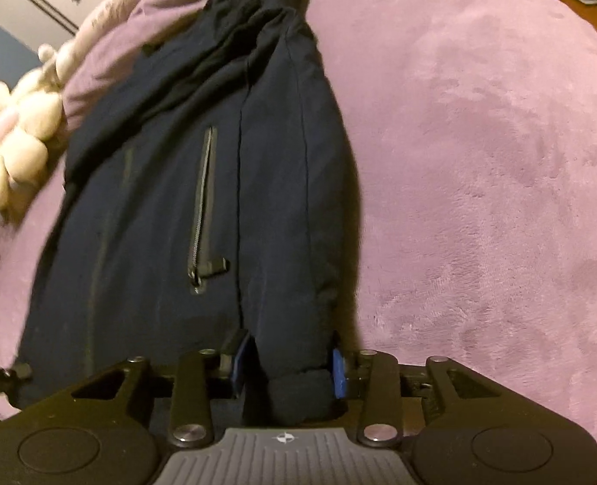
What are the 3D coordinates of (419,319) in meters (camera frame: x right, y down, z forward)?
(0.058, 0.036, 0.142)

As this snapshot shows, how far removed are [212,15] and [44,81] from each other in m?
0.831

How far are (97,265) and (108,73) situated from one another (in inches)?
26.45

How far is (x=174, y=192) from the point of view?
25.6 cm

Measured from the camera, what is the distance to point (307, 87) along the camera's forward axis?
237 millimetres

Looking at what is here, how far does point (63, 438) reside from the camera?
4.1 centimetres

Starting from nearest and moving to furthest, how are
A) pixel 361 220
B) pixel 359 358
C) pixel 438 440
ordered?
pixel 438 440 < pixel 359 358 < pixel 361 220

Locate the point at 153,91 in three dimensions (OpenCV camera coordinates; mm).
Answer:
(-199, -215, 382)

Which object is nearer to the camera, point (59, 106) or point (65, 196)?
point (65, 196)

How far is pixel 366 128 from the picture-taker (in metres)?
0.206

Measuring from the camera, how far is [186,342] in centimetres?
17.7

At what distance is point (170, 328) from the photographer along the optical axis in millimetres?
196

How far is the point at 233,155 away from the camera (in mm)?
241

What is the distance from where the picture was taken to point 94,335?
24.4cm

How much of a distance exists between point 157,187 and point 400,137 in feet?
0.686

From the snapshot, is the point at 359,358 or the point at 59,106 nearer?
the point at 359,358

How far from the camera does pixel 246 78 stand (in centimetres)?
29.7

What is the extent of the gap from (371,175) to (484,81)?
11.0cm

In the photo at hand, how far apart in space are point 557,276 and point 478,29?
0.212 meters

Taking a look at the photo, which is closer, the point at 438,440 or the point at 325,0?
the point at 438,440

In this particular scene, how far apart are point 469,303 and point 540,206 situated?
0.065m

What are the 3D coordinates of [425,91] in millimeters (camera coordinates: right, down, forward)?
(89, -106, 194)

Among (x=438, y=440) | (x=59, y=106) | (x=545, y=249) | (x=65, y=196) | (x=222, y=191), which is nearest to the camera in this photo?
(x=438, y=440)
